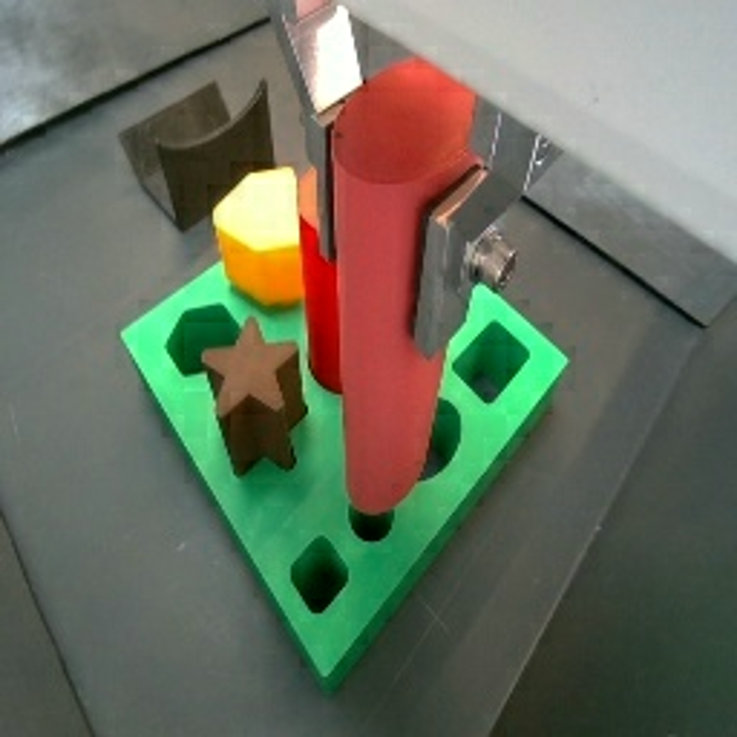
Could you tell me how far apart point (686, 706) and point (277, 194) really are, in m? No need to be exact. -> About 0.30 m.
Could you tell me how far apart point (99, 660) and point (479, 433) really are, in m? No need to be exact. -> About 0.26 m.
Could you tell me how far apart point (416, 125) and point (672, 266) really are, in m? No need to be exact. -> About 0.40 m.
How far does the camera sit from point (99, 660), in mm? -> About 271 mm.
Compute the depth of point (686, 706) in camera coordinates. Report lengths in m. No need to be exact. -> About 0.17 m.
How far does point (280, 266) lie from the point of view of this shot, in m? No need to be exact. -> About 0.31 m.
